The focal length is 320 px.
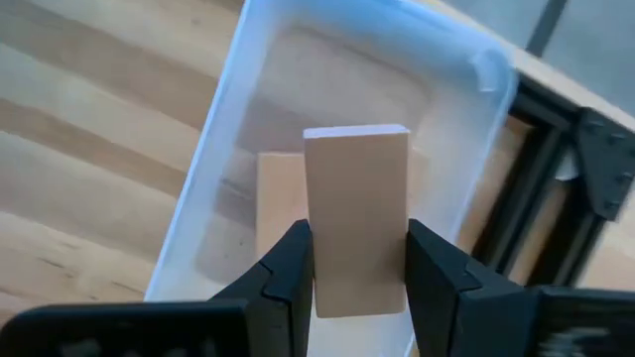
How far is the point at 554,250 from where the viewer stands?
238 mm

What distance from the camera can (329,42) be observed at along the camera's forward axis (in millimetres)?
202

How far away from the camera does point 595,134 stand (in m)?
0.215

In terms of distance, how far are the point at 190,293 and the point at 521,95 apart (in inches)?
9.89

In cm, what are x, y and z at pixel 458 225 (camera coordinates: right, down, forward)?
(9.7, 3.3, 23.1)

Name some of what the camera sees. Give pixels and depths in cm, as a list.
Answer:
- plain wood bar (357, 202): 9.5 cm

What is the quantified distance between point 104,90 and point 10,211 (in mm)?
90

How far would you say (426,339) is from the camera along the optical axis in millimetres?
81

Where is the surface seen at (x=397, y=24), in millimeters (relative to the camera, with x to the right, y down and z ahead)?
(47, -98, 204)

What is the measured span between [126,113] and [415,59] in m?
0.183

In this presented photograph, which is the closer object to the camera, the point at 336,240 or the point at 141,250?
the point at 336,240

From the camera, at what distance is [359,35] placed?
0.665ft

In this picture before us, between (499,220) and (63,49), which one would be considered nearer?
(63,49)

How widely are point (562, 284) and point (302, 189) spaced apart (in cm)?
20.6

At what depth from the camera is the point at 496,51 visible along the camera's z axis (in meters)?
0.153

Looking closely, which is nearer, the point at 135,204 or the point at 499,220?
the point at 135,204

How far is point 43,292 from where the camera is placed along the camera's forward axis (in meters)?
0.194

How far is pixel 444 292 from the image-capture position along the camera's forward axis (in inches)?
2.73
